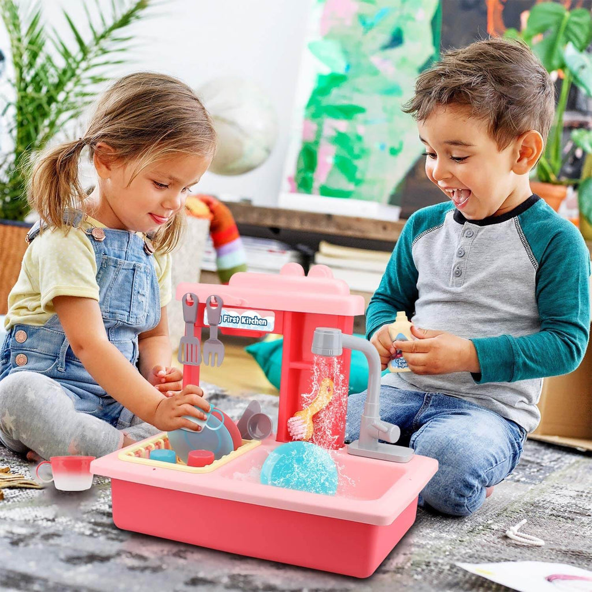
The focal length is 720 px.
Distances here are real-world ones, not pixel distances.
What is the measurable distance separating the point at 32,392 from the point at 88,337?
0.12 metres

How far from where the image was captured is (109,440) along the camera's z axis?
978mm

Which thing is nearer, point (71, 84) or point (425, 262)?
point (425, 262)

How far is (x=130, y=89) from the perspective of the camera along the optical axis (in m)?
1.01

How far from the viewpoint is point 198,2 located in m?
2.44

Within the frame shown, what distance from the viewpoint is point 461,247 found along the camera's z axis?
3.51 feet

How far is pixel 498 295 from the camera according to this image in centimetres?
104

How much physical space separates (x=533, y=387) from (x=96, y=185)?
0.71 metres

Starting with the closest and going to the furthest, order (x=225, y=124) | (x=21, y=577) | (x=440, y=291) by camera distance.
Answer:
(x=21, y=577)
(x=440, y=291)
(x=225, y=124)

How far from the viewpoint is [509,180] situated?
1021mm

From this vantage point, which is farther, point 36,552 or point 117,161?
point 117,161

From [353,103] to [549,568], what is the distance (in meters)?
1.75

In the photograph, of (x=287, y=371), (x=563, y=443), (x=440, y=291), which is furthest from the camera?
(x=563, y=443)

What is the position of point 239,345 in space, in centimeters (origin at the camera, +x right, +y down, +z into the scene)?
(-18, 16, 227)

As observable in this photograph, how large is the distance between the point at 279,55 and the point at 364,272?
2.76 ft

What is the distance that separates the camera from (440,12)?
221 centimetres

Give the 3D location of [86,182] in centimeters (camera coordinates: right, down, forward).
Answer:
(-67, -36, 231)

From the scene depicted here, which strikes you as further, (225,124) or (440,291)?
(225,124)

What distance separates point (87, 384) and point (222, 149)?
129 cm

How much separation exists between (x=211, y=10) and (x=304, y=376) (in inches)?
74.5

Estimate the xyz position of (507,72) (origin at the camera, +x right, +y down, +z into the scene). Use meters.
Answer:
(0.29, -0.31, 1.00)

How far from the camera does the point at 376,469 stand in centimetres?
82

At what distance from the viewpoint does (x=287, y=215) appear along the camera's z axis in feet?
7.10
